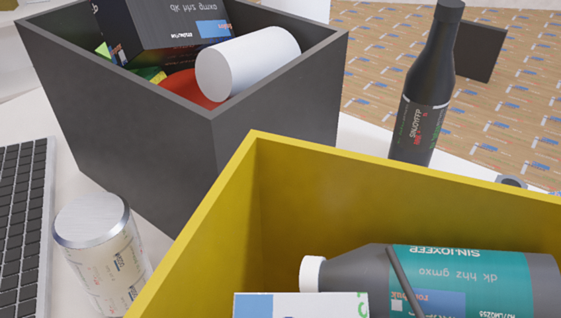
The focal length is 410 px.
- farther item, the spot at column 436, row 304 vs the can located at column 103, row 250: the can located at column 103, row 250
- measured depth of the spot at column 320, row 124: 0.456 m
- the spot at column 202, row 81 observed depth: 0.416 m
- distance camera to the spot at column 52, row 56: 0.422 m
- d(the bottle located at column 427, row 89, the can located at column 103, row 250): 0.392 m
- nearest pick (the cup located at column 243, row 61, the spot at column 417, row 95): the cup located at column 243, row 61
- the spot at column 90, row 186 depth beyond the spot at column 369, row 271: 0.299 m
